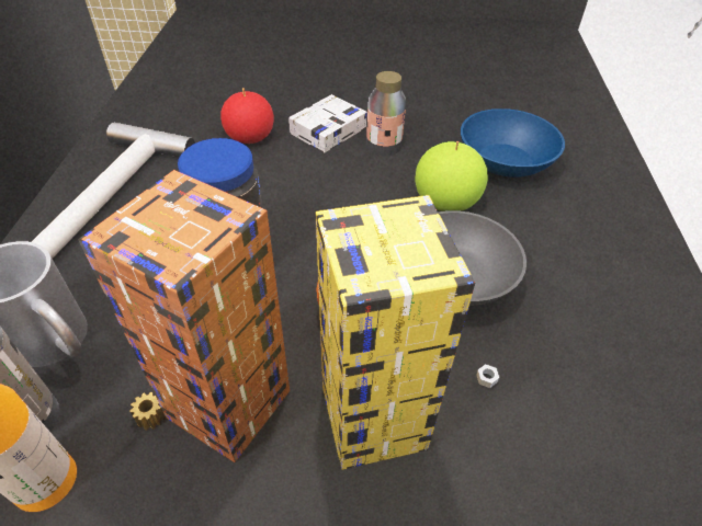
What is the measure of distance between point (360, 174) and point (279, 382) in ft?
1.053

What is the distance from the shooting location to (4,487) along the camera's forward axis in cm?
35.0

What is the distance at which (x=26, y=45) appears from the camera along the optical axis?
887mm

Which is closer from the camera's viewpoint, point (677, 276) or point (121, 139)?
point (677, 276)

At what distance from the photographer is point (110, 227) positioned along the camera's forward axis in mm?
293

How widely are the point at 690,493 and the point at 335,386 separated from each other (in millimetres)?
284

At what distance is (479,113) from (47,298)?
0.537 meters

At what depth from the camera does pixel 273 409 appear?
1.436 ft

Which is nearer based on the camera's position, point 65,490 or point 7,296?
point 65,490

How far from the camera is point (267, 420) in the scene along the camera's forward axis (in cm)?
43.5

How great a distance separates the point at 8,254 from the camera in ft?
1.481

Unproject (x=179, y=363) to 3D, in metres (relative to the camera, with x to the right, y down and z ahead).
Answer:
(-0.106, 0.062, 0.329)

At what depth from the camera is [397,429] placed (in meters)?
0.380

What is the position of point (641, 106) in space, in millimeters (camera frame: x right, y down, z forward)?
(1360, -733, 2502)

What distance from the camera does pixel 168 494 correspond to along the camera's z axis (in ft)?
1.294

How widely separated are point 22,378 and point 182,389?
4.93 inches

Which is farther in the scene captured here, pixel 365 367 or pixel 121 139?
pixel 121 139
